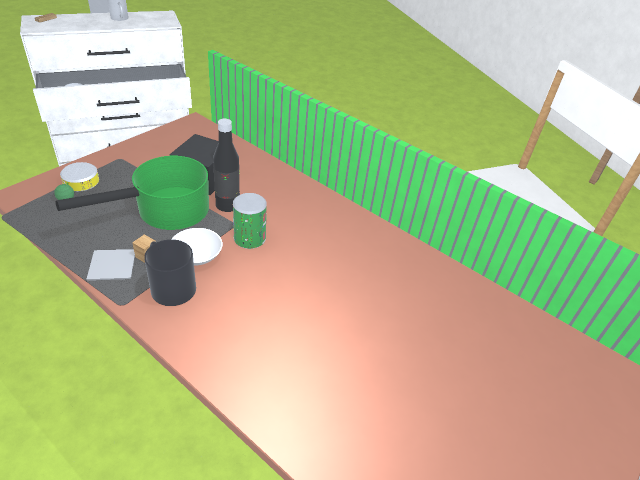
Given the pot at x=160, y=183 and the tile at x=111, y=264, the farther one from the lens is the pot.
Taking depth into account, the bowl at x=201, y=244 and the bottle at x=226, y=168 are 0.18 m apart.
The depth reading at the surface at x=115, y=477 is 1.38 m.
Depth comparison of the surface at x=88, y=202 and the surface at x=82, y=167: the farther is the surface at x=82, y=167.
